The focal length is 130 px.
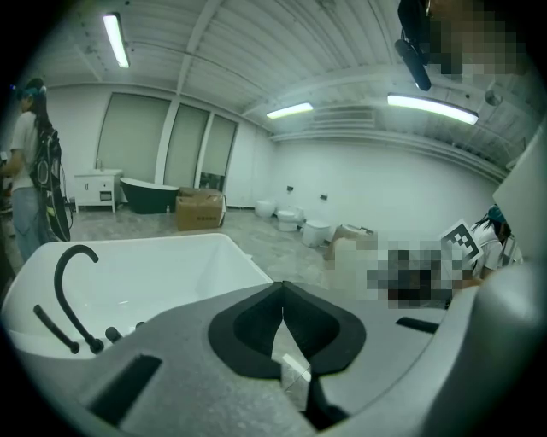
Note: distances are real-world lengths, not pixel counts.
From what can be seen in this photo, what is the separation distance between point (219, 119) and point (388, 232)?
4.958 metres

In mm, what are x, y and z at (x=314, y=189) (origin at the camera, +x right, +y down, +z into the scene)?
(955, -790, 3296)

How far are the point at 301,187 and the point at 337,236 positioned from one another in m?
1.940

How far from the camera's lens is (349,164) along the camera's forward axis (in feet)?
8.653

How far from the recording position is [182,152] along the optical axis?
2.603 meters

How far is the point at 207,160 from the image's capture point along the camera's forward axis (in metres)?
3.103

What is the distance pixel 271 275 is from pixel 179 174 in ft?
10.853

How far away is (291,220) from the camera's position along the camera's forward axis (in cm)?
317.4

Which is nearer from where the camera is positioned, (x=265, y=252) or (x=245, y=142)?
(x=265, y=252)

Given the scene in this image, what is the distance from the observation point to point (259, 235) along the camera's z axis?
8.400 feet

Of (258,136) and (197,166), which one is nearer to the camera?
(197,166)

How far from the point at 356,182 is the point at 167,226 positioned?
3.861 m

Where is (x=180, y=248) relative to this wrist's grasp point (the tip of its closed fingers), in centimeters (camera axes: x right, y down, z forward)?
(-71.1, 16.5, 68.3)

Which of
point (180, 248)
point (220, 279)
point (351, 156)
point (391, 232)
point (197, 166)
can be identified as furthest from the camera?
point (197, 166)

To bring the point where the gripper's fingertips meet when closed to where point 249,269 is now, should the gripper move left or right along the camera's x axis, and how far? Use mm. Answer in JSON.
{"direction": "left", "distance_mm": 180}

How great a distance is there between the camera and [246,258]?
81.7 cm

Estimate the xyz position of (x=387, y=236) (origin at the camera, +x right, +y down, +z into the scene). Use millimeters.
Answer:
(2226, 368, 2147)

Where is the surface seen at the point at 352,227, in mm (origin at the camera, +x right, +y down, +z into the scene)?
(1472, 172, 2340)

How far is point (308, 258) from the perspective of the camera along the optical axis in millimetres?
2173

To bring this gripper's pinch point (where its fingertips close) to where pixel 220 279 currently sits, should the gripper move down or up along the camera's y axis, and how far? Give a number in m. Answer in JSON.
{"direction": "down", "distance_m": 0.415}

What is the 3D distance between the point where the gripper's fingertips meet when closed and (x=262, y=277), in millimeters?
645

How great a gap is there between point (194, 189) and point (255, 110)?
100.03 inches

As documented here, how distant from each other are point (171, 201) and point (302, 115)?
3.643m

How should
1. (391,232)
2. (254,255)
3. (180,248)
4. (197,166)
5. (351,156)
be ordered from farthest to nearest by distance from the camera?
(197,166) → (351,156) → (391,232) → (254,255) → (180,248)

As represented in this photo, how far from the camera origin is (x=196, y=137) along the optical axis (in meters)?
2.687

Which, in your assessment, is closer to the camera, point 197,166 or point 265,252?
point 265,252

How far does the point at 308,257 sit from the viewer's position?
2190 millimetres
